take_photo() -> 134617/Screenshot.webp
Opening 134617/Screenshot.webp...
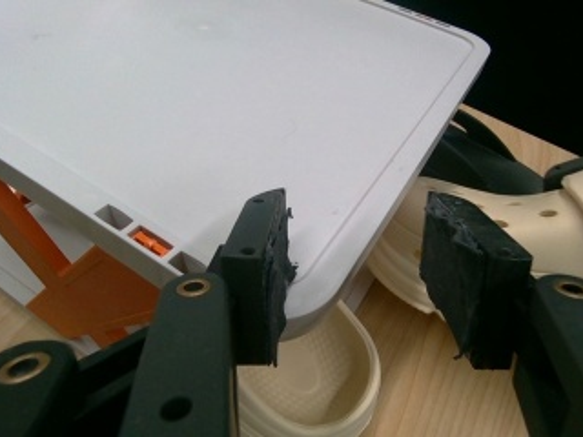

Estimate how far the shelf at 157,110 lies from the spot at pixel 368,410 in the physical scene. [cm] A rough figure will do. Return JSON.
{"answer_cm": 17}
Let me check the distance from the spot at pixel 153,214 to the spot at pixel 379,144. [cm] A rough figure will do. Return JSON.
{"answer_cm": 9}
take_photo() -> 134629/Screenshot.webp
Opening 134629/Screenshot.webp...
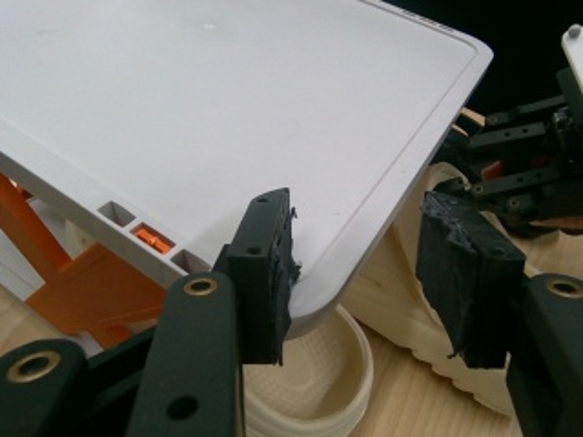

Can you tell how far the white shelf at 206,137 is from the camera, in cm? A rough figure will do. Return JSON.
{"answer_cm": 13}
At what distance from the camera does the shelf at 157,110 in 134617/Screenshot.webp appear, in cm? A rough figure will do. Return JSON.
{"answer_cm": 15}
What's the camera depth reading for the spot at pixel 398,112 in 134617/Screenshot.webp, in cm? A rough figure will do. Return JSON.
{"answer_cm": 17}
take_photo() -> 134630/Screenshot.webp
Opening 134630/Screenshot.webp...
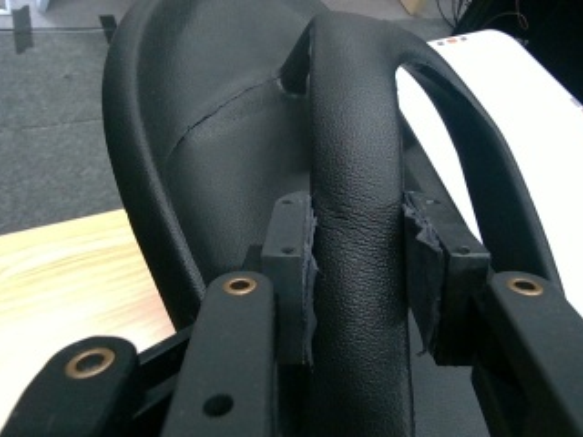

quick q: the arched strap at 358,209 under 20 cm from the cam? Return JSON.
{"answer": true}
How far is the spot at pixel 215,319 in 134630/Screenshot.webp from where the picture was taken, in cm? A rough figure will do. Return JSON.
{"answer_cm": 6}
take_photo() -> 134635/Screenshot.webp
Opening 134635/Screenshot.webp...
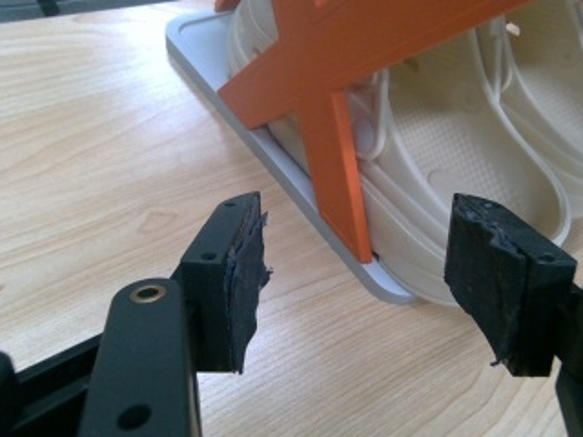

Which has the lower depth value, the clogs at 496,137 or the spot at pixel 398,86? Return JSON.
{"answer": "clogs at 496,137"}
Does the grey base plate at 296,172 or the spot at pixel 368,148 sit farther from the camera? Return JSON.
{"answer": "grey base plate at 296,172"}
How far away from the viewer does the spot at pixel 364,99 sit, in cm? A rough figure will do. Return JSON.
{"answer_cm": 17}
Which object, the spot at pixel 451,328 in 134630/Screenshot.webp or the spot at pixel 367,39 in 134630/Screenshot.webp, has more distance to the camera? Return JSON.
{"answer": "spot at pixel 367,39 in 134630/Screenshot.webp"}
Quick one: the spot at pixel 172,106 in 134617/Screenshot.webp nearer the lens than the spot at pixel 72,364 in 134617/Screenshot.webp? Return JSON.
{"answer": false}
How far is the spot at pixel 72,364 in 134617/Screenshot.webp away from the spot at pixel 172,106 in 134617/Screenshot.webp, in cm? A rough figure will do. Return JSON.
{"answer_cm": 11}
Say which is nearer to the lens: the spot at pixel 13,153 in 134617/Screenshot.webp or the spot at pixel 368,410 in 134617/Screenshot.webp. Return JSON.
{"answer": "spot at pixel 13,153 in 134617/Screenshot.webp"}
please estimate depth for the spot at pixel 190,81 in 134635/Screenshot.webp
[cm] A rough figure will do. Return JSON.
{"answer_cm": 28}
